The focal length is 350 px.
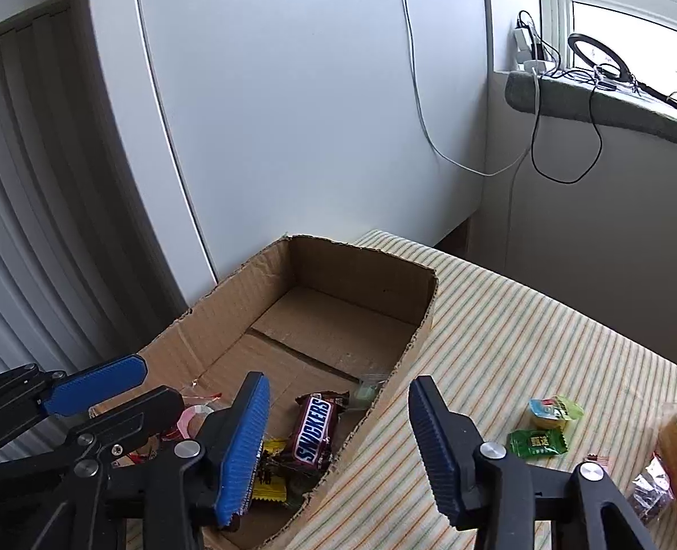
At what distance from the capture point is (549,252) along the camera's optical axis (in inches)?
25.73

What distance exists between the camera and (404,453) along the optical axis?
22.3cm

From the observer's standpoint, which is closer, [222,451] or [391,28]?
[222,451]

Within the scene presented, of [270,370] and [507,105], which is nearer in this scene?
[270,370]

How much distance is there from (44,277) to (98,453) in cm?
33.5

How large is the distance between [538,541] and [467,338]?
18.9 cm

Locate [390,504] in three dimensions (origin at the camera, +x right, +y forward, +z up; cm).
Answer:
(3.4, 19.2, -14.8)

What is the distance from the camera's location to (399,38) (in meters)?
0.38

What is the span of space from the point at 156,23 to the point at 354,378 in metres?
0.33

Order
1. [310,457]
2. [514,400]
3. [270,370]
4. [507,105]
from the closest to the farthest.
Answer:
[310,457], [514,400], [270,370], [507,105]

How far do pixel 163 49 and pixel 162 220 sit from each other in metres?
0.14

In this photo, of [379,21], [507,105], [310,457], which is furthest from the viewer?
[507,105]

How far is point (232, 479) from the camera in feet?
0.23

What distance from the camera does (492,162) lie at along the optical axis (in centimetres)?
66.9

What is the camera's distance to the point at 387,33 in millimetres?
364

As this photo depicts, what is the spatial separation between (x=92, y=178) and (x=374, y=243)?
1.137 feet

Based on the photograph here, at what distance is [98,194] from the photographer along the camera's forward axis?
12.40 inches

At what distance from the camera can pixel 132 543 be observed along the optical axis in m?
0.17

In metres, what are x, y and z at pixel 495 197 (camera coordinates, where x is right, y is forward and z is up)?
(0.340, 0.699, 0.171)

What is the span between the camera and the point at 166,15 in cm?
19.3

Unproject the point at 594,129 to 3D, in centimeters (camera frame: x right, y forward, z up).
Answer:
(46.5, 47.4, 27.2)

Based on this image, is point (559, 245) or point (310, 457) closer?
point (310, 457)

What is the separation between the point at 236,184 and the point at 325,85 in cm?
14.5
